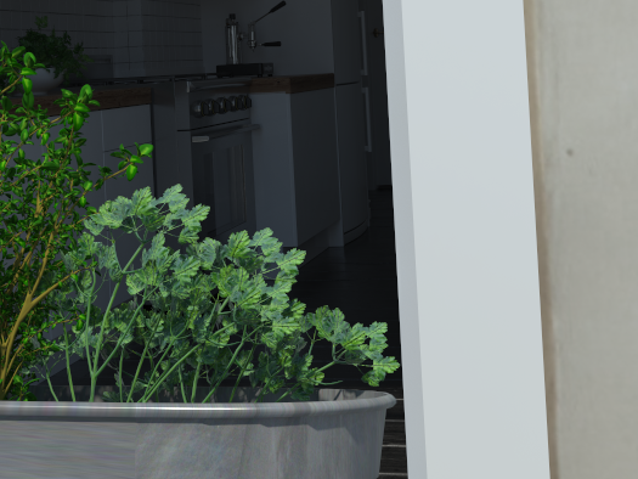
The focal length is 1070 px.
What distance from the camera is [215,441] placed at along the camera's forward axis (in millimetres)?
521

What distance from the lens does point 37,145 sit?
3276 mm

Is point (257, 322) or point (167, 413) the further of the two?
point (257, 322)

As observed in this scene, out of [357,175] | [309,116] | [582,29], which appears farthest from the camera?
[357,175]

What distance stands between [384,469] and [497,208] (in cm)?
119

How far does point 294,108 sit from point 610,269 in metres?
3.39

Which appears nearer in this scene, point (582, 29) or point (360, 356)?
point (360, 356)

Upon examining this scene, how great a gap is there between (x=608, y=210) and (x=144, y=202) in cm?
93

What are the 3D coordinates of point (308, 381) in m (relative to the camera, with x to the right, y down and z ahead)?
(-0.01, 0.08, 0.67)

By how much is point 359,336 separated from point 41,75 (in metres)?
3.13

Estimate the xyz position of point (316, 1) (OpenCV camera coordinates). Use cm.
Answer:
(-2, -119, 533)

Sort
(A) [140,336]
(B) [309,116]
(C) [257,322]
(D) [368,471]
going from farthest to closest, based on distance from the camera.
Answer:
1. (B) [309,116]
2. (A) [140,336]
3. (C) [257,322]
4. (D) [368,471]

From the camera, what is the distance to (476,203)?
5.07ft

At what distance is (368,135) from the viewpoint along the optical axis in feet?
19.6

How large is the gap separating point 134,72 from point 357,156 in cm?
141

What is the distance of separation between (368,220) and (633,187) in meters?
4.69

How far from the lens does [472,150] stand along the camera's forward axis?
5.03 feet

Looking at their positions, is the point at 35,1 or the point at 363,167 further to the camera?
the point at 363,167

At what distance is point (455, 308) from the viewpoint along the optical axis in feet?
5.18

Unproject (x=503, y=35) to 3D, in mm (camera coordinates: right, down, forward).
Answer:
(263, -286, 1491)

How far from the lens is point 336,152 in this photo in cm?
541

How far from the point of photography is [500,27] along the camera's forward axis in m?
1.49

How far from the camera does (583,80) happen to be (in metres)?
1.39
